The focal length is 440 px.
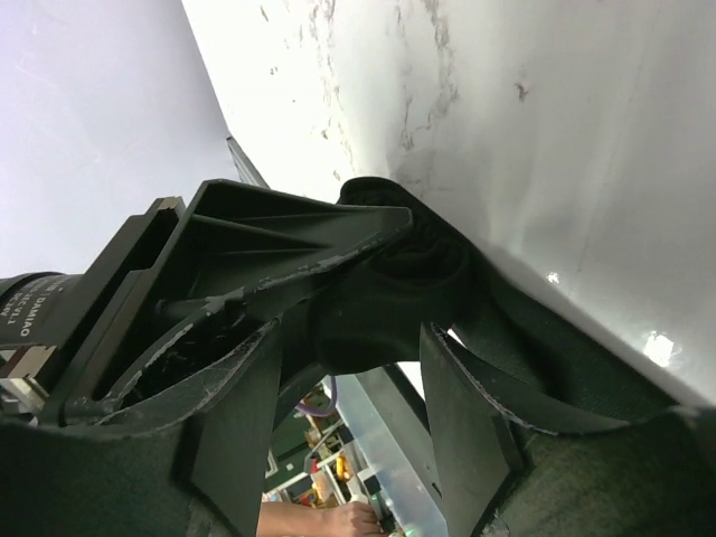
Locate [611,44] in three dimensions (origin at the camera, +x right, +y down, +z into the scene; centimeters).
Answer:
(4.7, -4.2, 8.0)

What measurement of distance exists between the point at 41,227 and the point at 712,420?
0.786m

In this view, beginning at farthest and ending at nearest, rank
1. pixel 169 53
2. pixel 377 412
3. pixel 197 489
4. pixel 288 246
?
pixel 169 53
pixel 377 412
pixel 288 246
pixel 197 489

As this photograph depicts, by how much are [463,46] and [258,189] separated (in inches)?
3.49

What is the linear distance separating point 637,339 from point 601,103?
0.186ft

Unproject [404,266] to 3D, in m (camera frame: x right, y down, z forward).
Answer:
(0.017, -0.001, 0.156)

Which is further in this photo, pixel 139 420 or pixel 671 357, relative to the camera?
pixel 671 357

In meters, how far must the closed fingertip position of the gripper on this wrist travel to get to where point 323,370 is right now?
0.024

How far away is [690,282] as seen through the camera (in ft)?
0.282

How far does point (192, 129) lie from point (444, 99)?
616 mm

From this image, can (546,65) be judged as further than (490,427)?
Yes

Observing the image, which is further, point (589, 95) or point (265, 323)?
point (265, 323)

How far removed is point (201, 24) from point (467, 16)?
0.447 metres

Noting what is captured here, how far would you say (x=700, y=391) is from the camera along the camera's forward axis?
0.311 ft

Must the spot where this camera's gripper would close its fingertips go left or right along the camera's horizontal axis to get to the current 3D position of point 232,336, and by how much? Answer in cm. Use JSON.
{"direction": "left", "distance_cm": 3.4}

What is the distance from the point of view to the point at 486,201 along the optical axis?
137 millimetres

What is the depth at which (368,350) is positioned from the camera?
153 mm

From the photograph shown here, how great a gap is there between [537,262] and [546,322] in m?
0.018

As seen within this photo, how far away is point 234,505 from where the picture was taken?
90 mm

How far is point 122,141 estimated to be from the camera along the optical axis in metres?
0.624

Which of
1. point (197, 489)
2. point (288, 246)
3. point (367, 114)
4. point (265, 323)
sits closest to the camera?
point (197, 489)

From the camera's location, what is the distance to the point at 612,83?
0.083m

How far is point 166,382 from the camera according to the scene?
10.9 centimetres

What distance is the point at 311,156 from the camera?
0.979 feet

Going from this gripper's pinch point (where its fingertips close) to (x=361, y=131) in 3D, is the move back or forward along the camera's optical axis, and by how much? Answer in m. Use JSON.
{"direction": "forward", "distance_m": 0.053}

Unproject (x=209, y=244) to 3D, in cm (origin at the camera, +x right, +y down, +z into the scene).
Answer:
(-5.2, -0.9, 15.6)

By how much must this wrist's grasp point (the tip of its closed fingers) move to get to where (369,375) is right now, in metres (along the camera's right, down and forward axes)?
(0.015, 0.082, 0.277)
